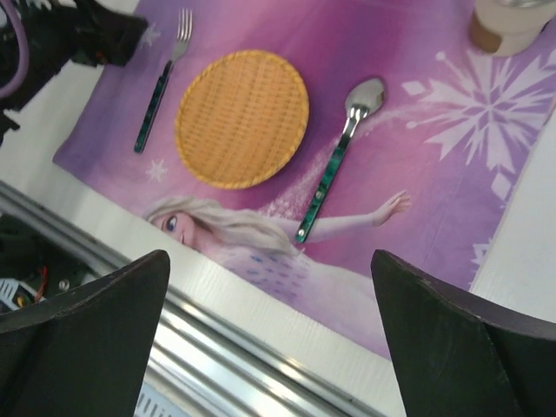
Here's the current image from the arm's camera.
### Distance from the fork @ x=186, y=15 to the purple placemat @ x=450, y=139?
0.407 m

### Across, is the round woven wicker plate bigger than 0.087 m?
Yes

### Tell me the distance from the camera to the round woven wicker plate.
0.429 m

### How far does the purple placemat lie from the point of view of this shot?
0.351 m

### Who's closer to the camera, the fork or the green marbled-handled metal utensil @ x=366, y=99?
The green marbled-handled metal utensil

